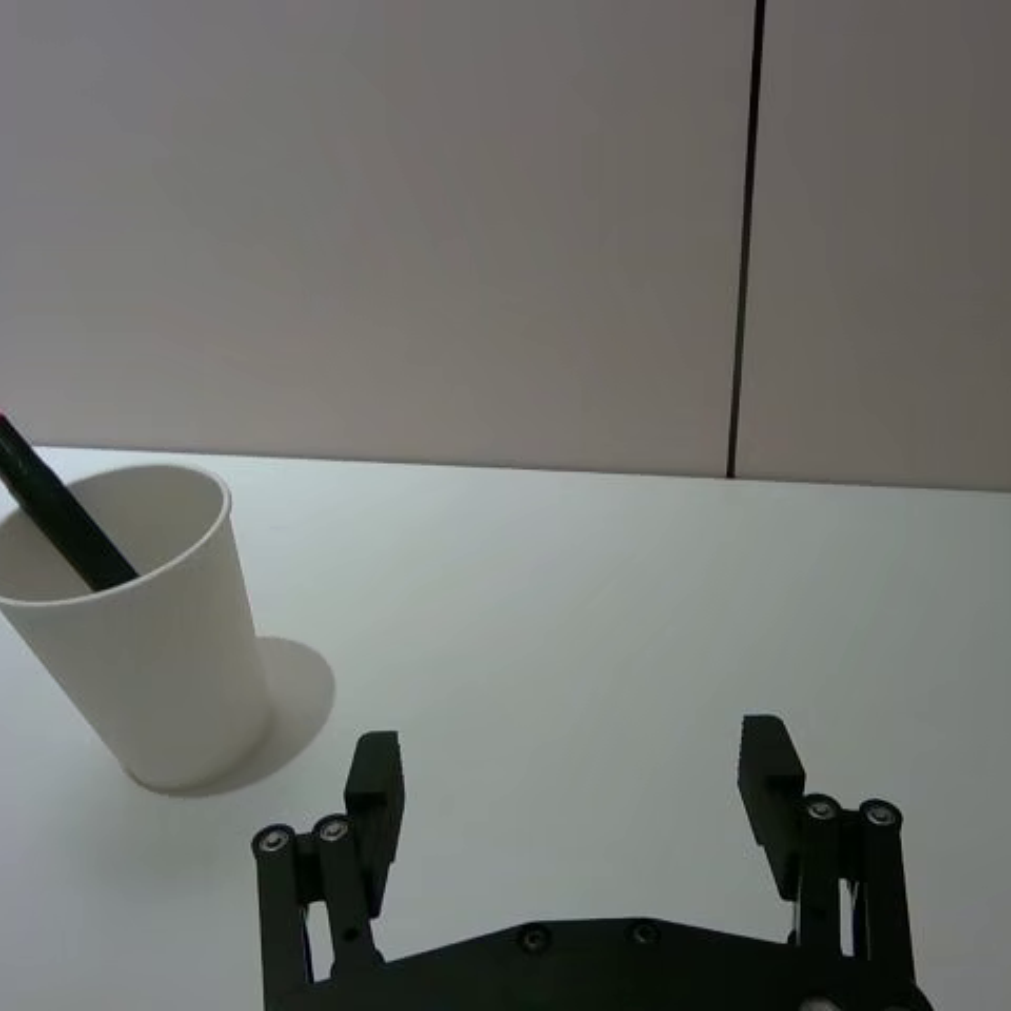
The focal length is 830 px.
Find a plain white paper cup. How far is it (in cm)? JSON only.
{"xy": [150, 653], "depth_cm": 28.8}
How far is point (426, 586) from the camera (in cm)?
43.8
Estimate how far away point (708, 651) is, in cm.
38.9
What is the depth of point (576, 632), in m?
0.404
